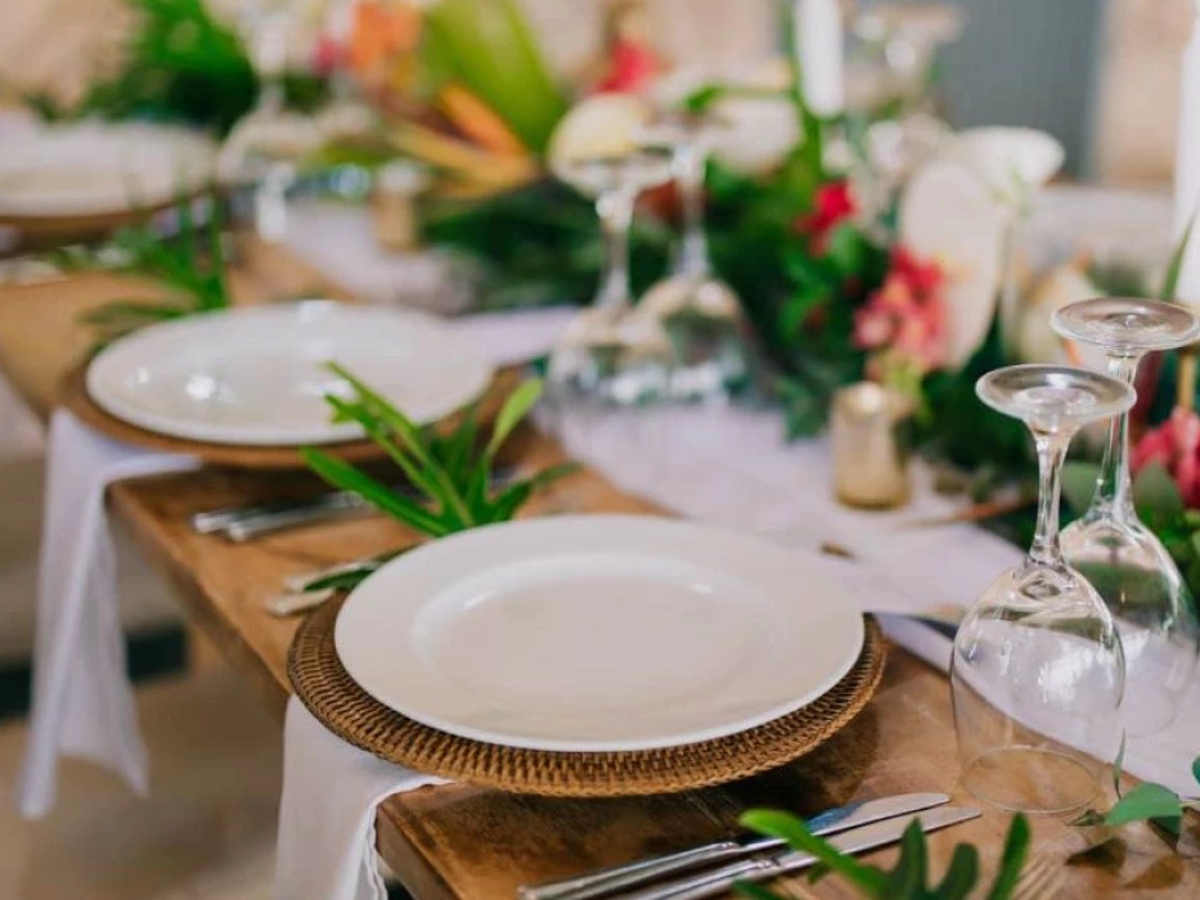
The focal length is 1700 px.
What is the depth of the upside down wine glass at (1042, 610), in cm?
84.2
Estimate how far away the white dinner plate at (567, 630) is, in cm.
98.4
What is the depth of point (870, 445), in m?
1.27
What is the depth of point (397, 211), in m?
2.02
